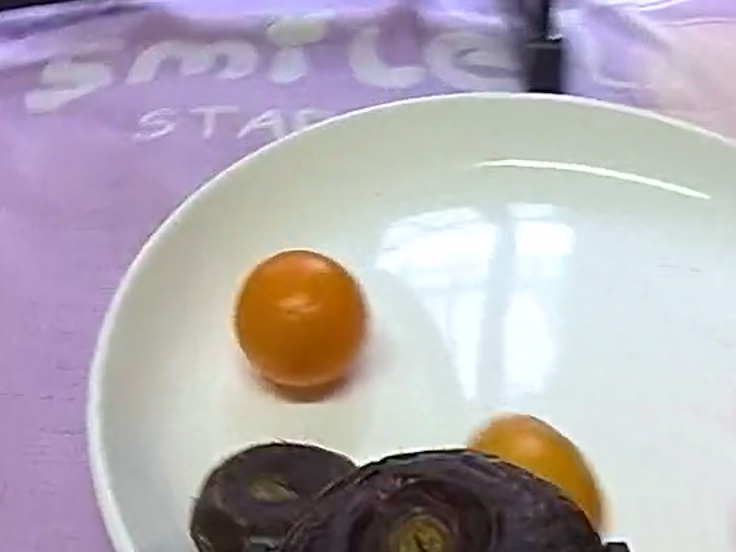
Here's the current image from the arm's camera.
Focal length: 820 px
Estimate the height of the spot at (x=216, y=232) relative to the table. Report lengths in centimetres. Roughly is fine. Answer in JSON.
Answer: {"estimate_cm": 2}
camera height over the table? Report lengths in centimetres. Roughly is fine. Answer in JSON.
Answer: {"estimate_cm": 19}
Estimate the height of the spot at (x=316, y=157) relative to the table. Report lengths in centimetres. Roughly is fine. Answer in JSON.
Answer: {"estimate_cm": 2}
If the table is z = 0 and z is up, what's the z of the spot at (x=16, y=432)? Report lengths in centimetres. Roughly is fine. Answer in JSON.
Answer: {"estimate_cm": 0}
